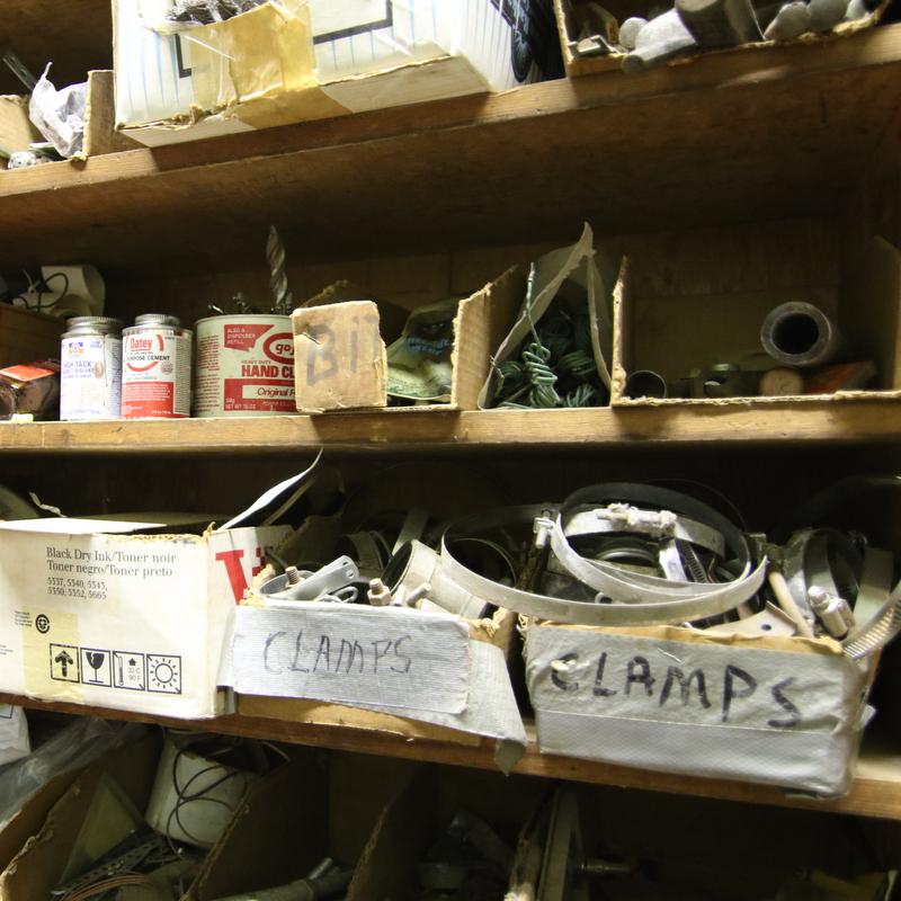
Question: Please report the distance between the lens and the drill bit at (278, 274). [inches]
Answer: 44.0 in

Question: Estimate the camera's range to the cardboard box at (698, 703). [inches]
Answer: 33.5 in

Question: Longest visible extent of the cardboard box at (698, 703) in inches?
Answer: 10.1 in

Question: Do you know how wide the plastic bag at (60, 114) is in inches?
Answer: 2.1 in

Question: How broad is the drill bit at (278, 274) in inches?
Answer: 0.6 in

